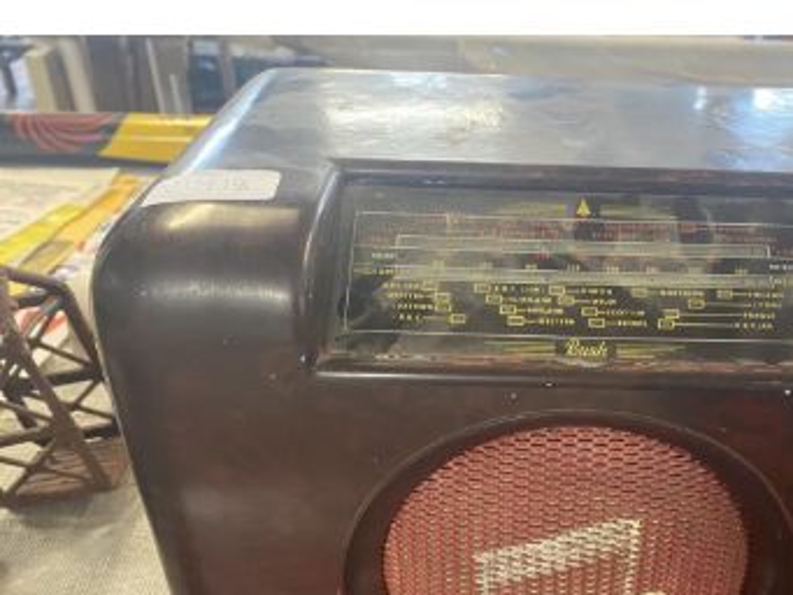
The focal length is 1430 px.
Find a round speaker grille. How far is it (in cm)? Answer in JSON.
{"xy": [566, 556], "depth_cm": 52.9}
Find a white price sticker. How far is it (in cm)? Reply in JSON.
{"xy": [215, 187], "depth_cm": 48.4}
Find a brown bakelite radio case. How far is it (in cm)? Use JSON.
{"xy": [568, 405], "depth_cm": 47.6}
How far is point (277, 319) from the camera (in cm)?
46.0
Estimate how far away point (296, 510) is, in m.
0.504
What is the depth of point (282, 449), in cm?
48.6
